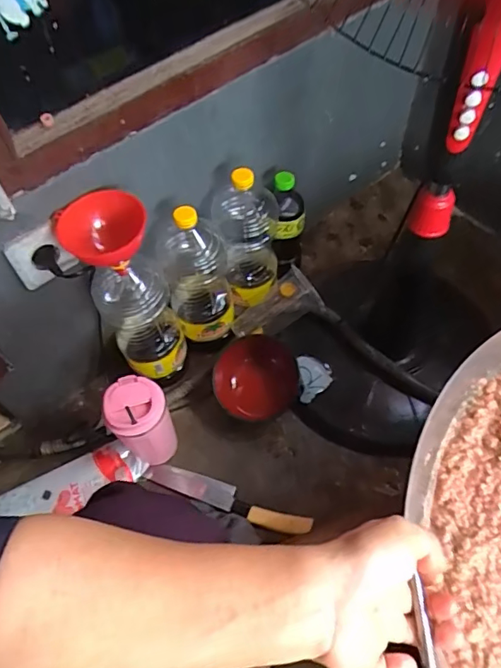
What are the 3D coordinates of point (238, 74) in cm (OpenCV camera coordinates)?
(-1.6, -34.9, 67.0)

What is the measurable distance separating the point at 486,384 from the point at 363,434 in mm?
291

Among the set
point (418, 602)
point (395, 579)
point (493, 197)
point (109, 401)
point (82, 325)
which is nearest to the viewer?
point (395, 579)

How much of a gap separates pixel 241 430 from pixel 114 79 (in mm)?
541

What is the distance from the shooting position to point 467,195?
100.6 cm

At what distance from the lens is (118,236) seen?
628mm

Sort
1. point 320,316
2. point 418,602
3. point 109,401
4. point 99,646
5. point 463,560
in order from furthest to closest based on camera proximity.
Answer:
1. point 320,316
2. point 109,401
3. point 463,560
4. point 418,602
5. point 99,646

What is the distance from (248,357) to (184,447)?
0.19 metres

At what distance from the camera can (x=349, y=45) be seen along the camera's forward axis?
73.1cm

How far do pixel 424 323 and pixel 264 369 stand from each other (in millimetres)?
324

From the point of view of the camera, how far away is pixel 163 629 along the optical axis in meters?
0.26

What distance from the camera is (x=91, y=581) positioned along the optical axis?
0.26 m

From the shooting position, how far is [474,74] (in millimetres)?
447

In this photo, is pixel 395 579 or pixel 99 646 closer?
pixel 99 646

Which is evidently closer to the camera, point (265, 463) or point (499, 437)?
point (499, 437)

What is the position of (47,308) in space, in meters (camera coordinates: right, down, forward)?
(-0.291, -0.037, 0.712)

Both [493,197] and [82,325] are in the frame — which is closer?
[82,325]

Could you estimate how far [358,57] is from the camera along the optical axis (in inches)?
29.79

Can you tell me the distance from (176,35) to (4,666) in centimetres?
60.6

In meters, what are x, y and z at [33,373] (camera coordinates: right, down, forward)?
(-0.355, 0.064, 0.811)

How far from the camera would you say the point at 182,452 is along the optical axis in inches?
32.80

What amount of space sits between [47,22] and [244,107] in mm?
286

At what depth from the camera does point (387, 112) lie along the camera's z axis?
93.3 cm
